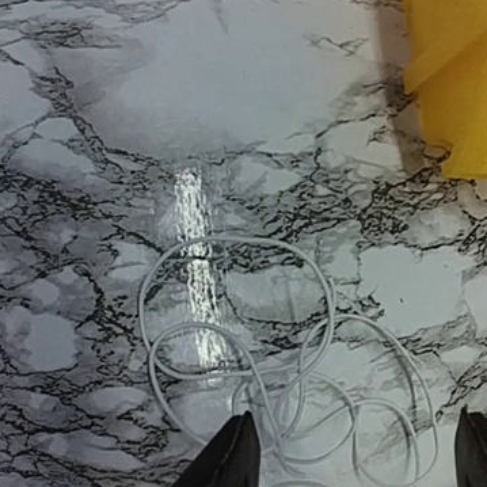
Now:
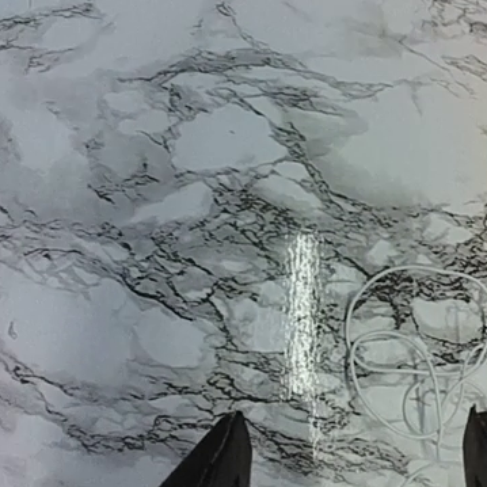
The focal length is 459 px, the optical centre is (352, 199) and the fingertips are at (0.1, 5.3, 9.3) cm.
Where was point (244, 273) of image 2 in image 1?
[10, 274]
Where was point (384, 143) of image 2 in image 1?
[176, 73]
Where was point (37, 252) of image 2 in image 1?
out of view
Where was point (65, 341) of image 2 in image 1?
out of view
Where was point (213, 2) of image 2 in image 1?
out of view
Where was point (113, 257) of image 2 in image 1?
out of view
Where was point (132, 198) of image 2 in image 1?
out of view
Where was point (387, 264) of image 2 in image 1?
[185, 233]
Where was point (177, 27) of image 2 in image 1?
out of view
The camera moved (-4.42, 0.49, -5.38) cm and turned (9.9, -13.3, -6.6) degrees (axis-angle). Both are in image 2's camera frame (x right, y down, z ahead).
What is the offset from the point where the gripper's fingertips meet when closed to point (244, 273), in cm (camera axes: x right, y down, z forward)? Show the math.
In image 1: (10, 274)
Lens distortion: too large to triangulate
Depth ≈ 20.6 cm
Right of the camera ≈ -5.0 cm
Down from the camera ≈ 3.4 cm
Offset = (right, down, depth) − fingertips = (-5.0, 3.4, 20.6) − (0.1, 5.3, 9.3) = (-5.1, -1.9, 11.3) cm
Would the fingertips close on that exact spot? no
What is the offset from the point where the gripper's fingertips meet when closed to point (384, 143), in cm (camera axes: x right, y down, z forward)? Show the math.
In image 1: (176, 73)
Lens distortion: too large to triangulate
Depth ≈ 25.5 cm
Right of the camera = (x − centre x) × depth / focal length = (384 − 352) × 25.5 / 459 = 1.8 cm
Down from the camera = (y − centre y) × depth / focal length = (143 − 199) × 25.5 / 459 = -3.1 cm
Offset = (right, down, depth) − fingertips = (1.8, -3.1, 25.5) − (0.1, 5.3, 9.3) = (1.7, -8.4, 16.2) cm
Would the fingertips close on that exact spot? no
